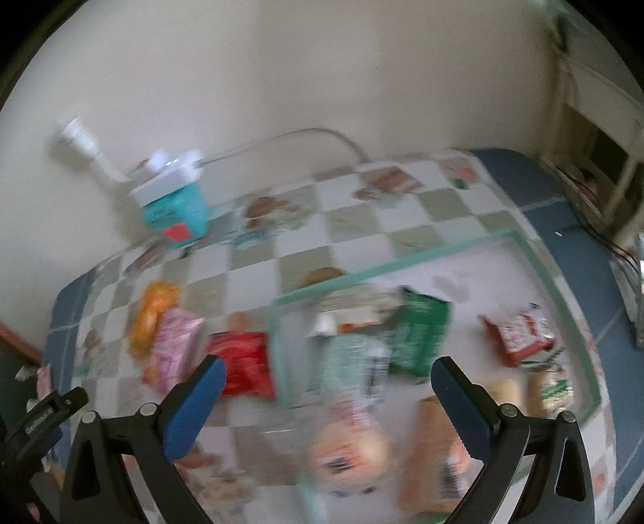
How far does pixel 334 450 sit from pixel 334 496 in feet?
0.250

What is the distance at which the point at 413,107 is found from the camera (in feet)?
0.980

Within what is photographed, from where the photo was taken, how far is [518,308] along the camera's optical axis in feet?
0.668

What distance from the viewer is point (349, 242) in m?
0.289

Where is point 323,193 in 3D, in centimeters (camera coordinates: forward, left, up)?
(34.3, 0.5, 13.2)

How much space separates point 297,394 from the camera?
205mm

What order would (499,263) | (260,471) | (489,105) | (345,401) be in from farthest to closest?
(489,105) → (499,263) → (260,471) → (345,401)

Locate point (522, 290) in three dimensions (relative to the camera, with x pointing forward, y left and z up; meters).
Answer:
(0.212, -0.219, -0.007)

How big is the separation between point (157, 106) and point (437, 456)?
484mm

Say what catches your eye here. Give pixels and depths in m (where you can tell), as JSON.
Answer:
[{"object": "teal box", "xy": [177, 218], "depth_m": 0.294}, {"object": "red packet", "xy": [246, 363], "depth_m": 0.195}, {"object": "clear glass tray", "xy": [403, 262]}]

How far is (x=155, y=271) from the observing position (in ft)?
1.083

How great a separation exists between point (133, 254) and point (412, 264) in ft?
1.574

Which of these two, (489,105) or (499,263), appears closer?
(499,263)

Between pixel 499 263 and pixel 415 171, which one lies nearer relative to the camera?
pixel 499 263

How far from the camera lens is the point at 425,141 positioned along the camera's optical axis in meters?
0.354

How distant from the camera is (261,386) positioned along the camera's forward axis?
0.188m

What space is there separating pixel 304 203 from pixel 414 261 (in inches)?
7.26

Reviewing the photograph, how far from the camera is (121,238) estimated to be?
0.369 m
